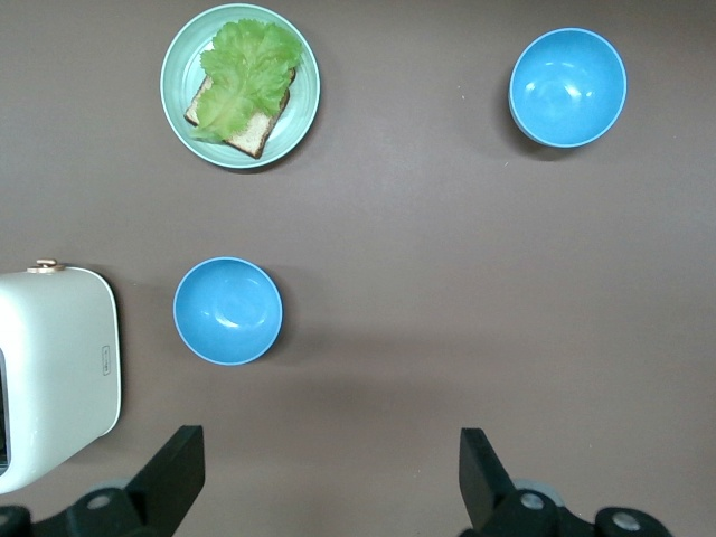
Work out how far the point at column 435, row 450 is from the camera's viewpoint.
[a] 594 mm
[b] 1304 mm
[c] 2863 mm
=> a
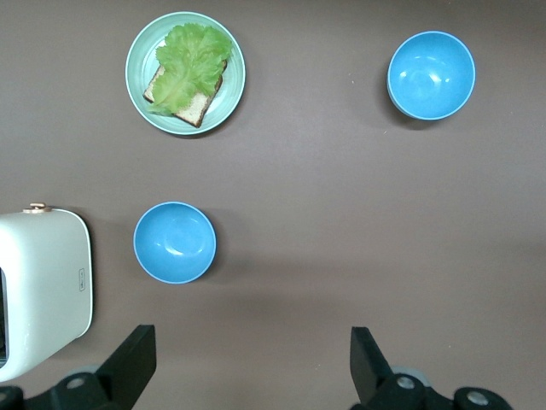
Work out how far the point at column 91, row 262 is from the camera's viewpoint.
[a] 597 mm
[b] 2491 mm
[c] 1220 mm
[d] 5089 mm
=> a
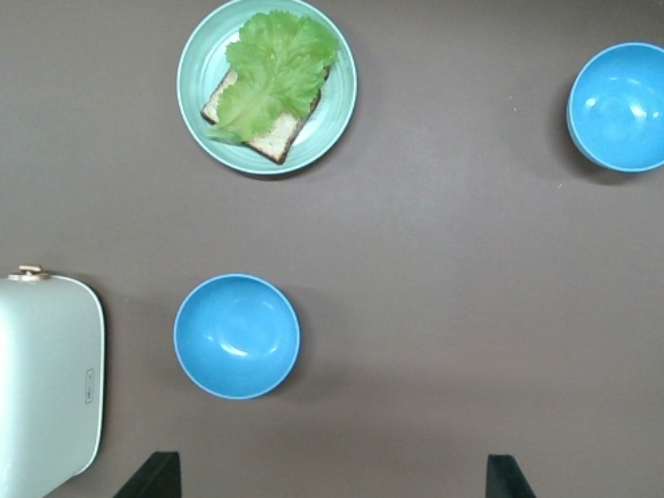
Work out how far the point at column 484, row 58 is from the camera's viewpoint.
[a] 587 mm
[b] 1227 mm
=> a
